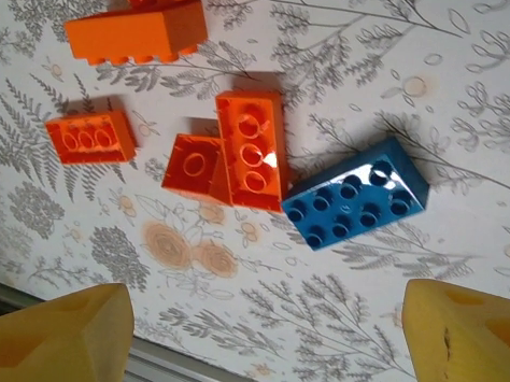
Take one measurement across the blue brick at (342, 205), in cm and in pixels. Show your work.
Real size ≈ 6.5 cm
Edge pixels: (297, 228), (417, 168)
Size in the image = √((417 - 297)² + (228 - 168)²) = 134 px
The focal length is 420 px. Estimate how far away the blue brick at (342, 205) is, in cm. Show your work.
Distance = focal length × real size / size in the image = 420 × 6.5 / 134 = 20.4 cm
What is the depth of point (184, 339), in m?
0.339
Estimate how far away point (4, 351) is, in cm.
7.1
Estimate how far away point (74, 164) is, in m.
0.281
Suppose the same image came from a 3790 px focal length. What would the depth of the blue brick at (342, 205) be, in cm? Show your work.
Distance = focal length × real size / size in the image = 3790 × 6.5 / 134 = 183.8 cm
